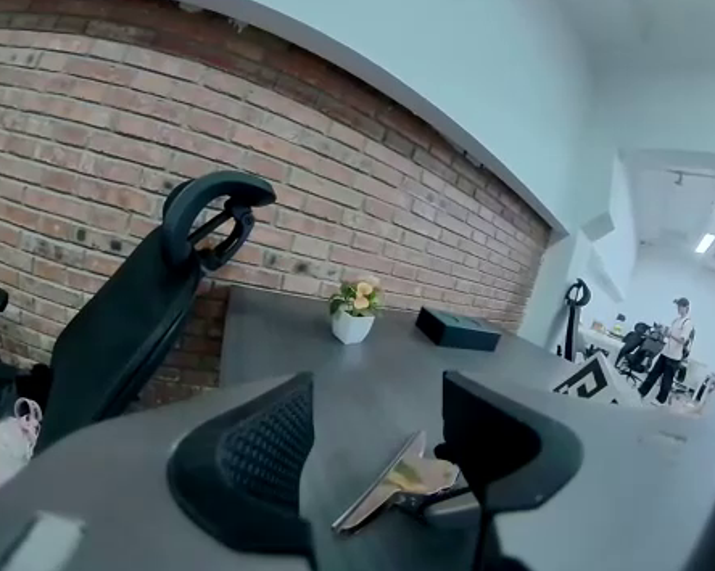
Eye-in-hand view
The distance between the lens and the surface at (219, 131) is 498 mm.
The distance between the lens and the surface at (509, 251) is 1137 mm.
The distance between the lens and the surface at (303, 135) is 585 mm.
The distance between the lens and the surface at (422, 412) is 363 mm.
